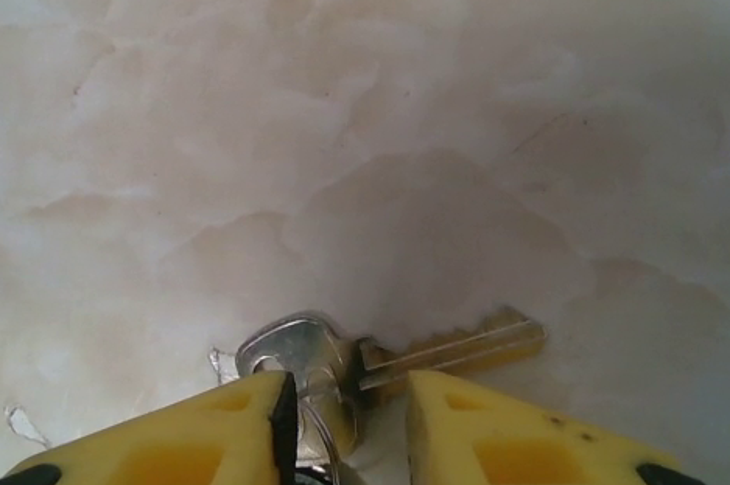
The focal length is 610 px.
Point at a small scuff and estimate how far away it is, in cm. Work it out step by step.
Position in the image: (19, 423)
Edge pixels: (6, 406), (35, 442)
Apparent size = √((35 - 6)² + (442 - 406)²) = 46 px
True size ≈ 1.0 cm
Distance = focal length · true size / apparent size = 610 · 1.0 / 46 = 13.3 cm
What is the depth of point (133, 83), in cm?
11.9
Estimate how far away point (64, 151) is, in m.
0.124
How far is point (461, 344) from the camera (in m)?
0.099
